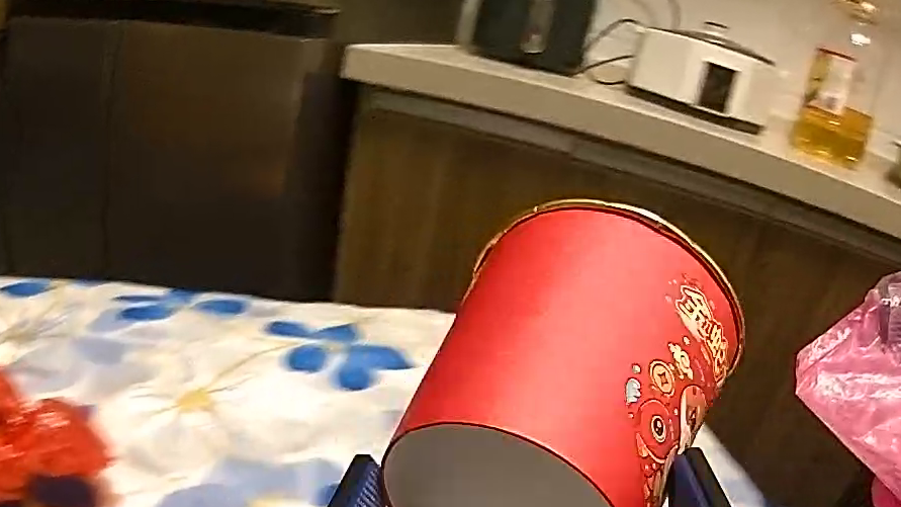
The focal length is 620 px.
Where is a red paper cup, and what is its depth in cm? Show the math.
Location: (588, 352)
Endpoints: (447, 336), (673, 456)
Apparent size = √((673 - 447)² + (456 - 336)²) = 256 px
Real size ≈ 5.0 cm
Depth = focal length × real size / apparent size = 620 × 5.0 / 256 = 12.1 cm
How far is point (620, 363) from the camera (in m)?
0.115
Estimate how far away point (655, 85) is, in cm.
100.8
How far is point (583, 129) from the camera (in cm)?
79.5
